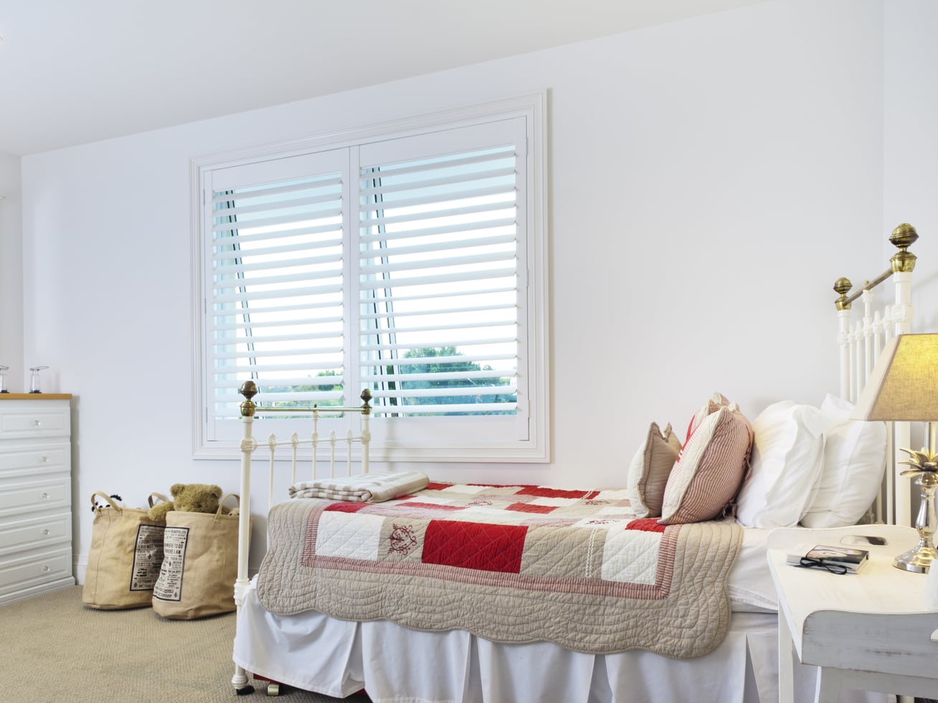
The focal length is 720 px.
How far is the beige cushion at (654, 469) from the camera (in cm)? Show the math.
Edges: (668, 422), (638, 517)
Physical size ≈ 31.9 cm
Size in the image = √((668 − 638)² + (517 − 422)²) = 100 px
Distance = focal length × physical size / size in the image = 720 × 31.9 / 100 = 229.7 cm
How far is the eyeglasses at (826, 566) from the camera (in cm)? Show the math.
Edges: (797, 563), (856, 569)
Physical size ≈ 11.8 cm
Size in the image = √((856 − 797)² + (569 − 563)²) = 59 px
Distance = focal length × physical size / size in the image = 720 × 11.8 / 59 = 144.0 cm
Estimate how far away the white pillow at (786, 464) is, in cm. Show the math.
Edges: (795, 403), (769, 528)
Physical size ≈ 36.7 cm
Size in the image = √((795 − 769)² + (528 − 403)²) = 128 px
Distance = focal length × physical size / size in the image = 720 × 36.7 / 128 = 206.4 cm
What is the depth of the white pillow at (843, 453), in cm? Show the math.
Edges: (844, 400), (821, 528)
Physical size ≈ 37.4 cm
Size in the image = √((844 − 821)² + (528 − 400)²) = 130 px
Distance = focal length × physical size / size in the image = 720 × 37.4 / 130 = 207.1 cm
